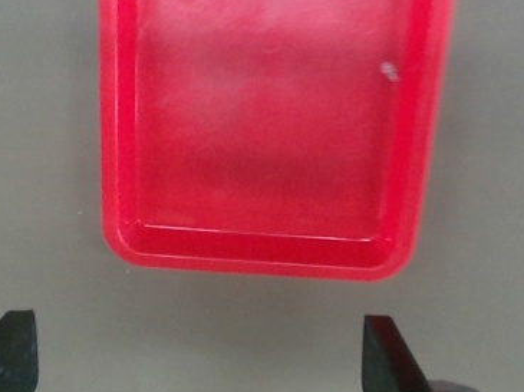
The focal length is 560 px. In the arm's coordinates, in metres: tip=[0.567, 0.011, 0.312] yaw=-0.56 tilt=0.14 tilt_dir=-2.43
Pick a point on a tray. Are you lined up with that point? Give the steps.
Tray: pixel (277, 61)
Where the gripper would land: (240, 103)
Error right in the picture ≈ 0.030 m
Error up in the picture ≈ 0.037 m
Picture right, in the arm's axes = (cos(yaw), sin(yaw)) = (cos(-0.56), sin(-0.56)) = (0.847, -0.531)
Picture up, in the arm's axes = (-sin(yaw), cos(yaw)) = (0.531, 0.847)
Move = error right · picture right + error up · picture up = 0.030 · (0.847, -0.531) + 0.037 · (0.531, 0.847) = (0.045, 0.015) m
Goal = tip + move = (0.567, 0.011) + (0.045, 0.015) = (0.612, 0.026) m
Distance to move = √(0.045² + 0.015²) = 0.047 m
Lined up (within 0.02 m)? 0.047 ≥ 0.02, so no
